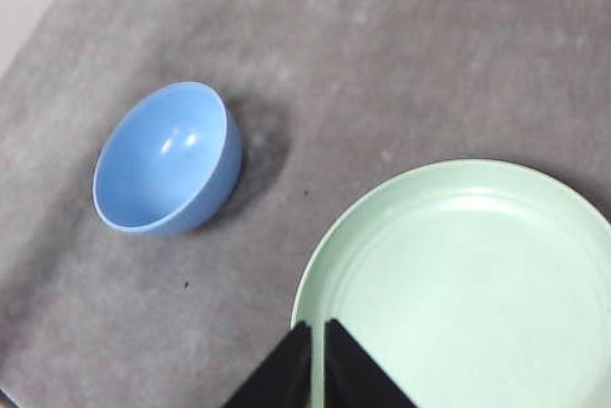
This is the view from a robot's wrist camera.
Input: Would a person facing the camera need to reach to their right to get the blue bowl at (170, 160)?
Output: yes
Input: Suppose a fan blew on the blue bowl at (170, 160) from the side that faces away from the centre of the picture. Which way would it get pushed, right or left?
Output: right
